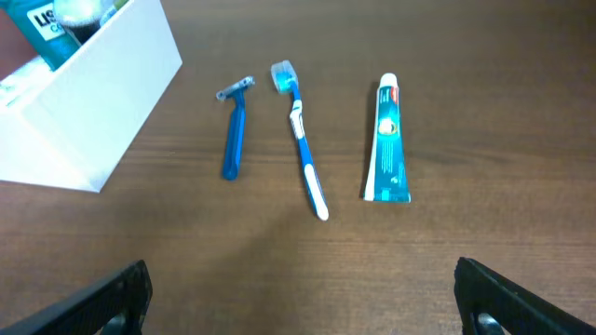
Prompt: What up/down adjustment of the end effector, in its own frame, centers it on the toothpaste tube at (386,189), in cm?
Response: 4.7cm down.

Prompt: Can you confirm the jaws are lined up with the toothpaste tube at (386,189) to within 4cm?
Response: No.

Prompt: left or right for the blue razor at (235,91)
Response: Left.

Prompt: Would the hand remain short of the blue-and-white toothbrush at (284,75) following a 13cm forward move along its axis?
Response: Yes.

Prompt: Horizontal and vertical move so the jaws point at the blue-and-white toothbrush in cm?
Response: 1.4cm to the left and 2.4cm up.

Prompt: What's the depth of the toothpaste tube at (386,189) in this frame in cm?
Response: 24.4cm.

